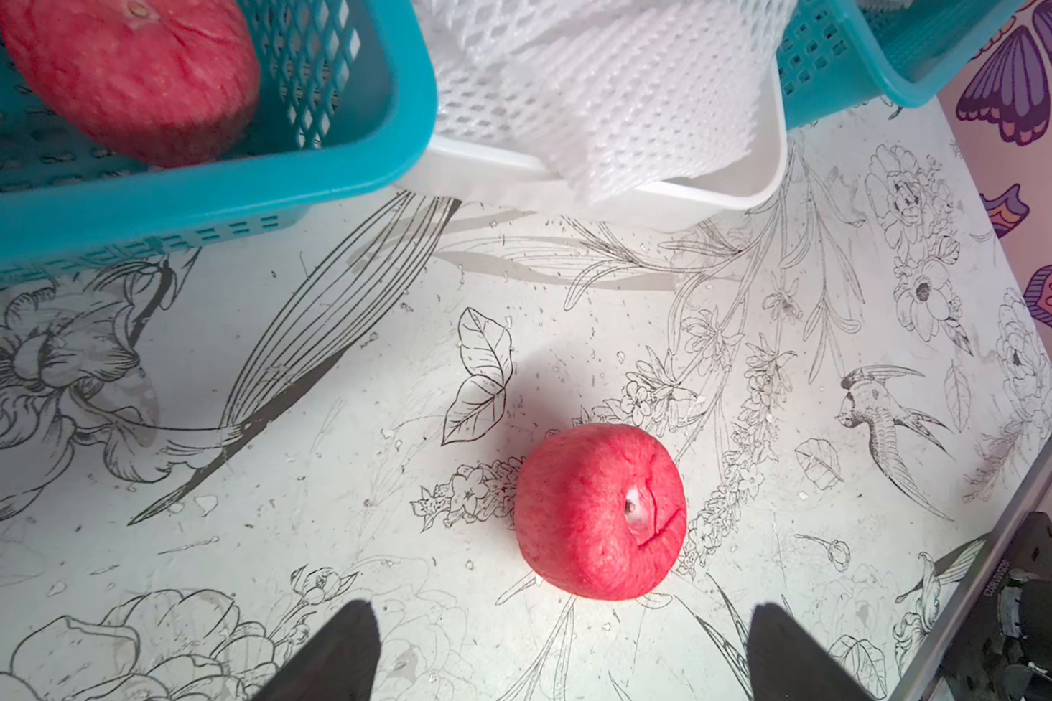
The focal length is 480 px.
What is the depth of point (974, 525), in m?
0.409
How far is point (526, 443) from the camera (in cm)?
25.2
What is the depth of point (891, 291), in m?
0.411
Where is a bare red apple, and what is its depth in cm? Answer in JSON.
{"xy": [599, 509], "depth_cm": 18.4}
